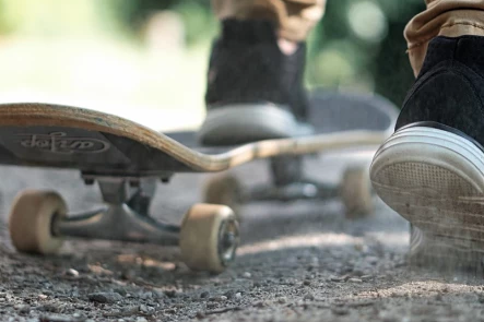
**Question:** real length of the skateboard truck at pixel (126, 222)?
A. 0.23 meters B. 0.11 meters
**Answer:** A

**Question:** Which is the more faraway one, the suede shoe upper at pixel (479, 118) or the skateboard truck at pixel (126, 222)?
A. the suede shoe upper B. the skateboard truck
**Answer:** B

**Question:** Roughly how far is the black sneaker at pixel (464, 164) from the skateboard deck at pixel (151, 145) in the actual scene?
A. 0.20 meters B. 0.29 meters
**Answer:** B

